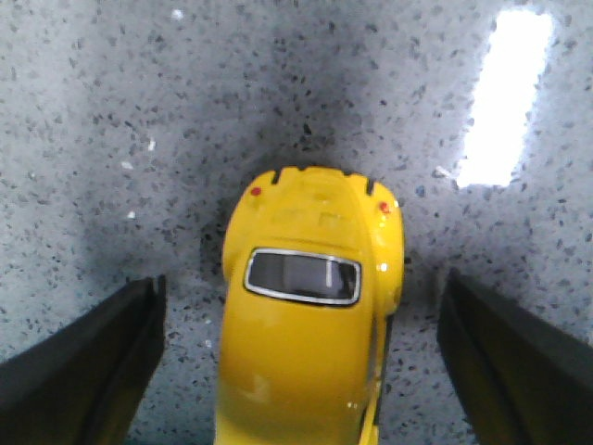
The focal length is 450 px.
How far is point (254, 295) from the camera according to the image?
0.10 m

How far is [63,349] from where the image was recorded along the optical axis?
0.07 m

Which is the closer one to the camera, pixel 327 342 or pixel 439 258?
pixel 327 342

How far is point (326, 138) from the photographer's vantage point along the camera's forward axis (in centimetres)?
12.4

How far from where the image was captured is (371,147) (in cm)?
12.2

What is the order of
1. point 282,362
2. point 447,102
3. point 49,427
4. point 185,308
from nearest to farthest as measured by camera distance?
point 49,427 < point 282,362 < point 447,102 < point 185,308

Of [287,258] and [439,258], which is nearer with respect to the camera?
[287,258]

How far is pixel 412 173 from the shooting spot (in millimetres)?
121

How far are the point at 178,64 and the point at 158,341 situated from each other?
0.242 ft

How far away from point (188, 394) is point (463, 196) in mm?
108

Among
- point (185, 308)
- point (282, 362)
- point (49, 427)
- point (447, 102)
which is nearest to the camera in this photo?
point (49, 427)

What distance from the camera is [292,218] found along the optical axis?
10.5 cm

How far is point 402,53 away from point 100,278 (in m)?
0.12

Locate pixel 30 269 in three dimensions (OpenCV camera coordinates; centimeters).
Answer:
(-8.9, 2.3, 15.3)

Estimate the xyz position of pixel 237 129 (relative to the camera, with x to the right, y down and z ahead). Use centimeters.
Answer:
(-1.7, -2.0, 12.8)

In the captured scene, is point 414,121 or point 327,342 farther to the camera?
point 414,121

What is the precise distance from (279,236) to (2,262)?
11.0 centimetres

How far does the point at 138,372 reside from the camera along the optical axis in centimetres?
9.5

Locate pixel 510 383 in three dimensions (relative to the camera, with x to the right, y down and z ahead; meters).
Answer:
(0.037, 0.031, 0.079)

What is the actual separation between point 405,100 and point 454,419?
0.09m

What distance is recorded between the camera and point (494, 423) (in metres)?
0.08

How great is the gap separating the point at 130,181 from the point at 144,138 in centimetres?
1.4

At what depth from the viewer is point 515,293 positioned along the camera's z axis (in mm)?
123
